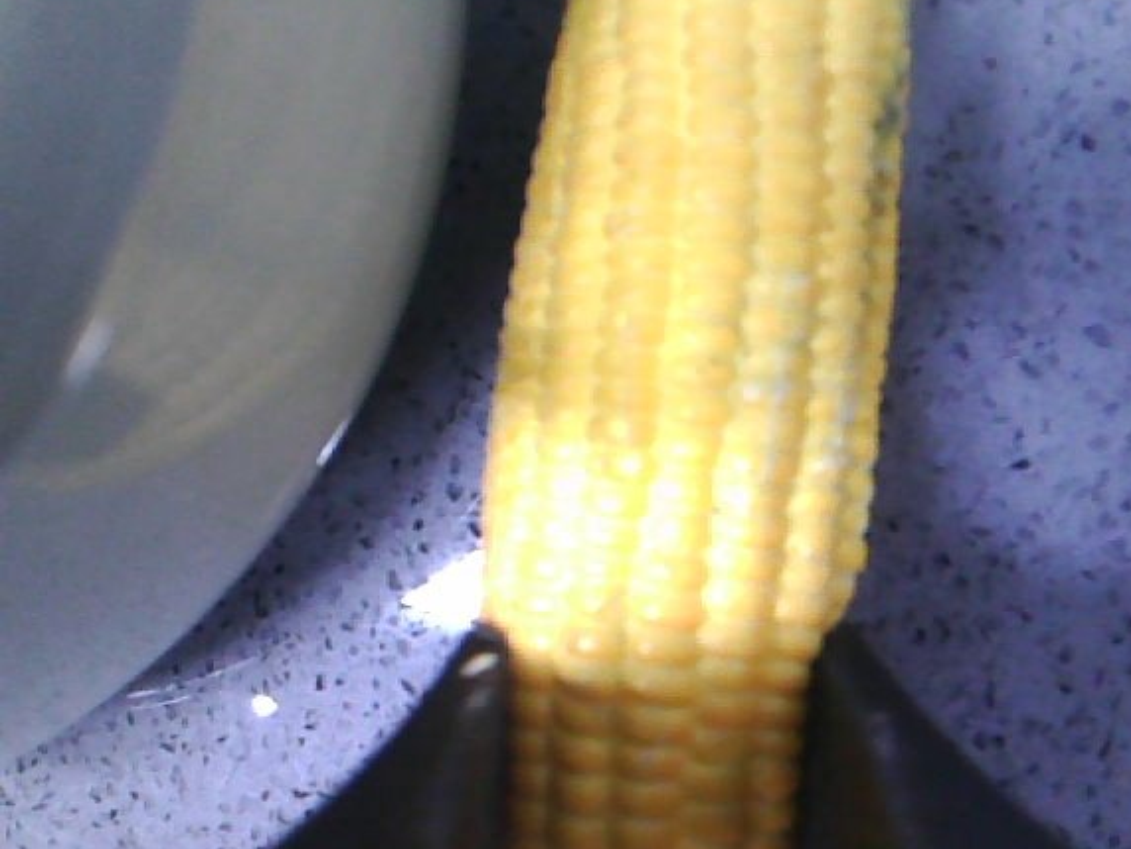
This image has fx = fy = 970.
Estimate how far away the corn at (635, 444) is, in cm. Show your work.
Actual span ≈ 4.1 cm
Opposite edges: (490, 429), (870, 469)
Span in the image = √((870 - 490)² + (469 - 429)²) = 382 px
Depth = focal length × actual span / span in the image = 970 × 4.1 / 382 = 10.4 cm
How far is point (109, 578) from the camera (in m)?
0.108
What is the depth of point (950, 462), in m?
0.138
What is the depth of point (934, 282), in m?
0.139
